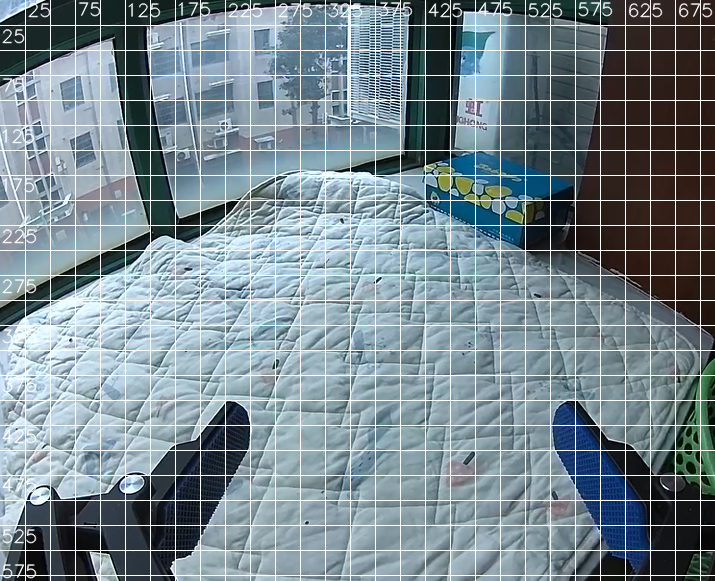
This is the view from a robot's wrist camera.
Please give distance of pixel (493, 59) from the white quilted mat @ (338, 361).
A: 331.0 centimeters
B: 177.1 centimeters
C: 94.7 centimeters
C
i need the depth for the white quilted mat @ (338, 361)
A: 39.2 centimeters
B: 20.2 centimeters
A
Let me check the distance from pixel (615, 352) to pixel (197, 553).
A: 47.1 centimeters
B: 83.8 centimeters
A
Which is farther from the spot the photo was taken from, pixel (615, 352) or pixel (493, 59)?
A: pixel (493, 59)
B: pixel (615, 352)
A
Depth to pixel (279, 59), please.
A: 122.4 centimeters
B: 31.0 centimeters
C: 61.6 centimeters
C
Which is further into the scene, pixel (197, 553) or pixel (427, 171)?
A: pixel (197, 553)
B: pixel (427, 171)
B
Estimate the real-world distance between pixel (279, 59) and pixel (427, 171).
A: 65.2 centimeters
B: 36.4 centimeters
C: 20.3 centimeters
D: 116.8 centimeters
B
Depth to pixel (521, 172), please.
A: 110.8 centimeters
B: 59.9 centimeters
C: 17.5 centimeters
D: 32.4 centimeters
B
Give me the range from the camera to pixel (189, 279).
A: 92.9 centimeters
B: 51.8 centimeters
B
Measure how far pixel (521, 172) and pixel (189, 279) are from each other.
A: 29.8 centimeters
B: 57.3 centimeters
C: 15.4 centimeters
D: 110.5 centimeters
B
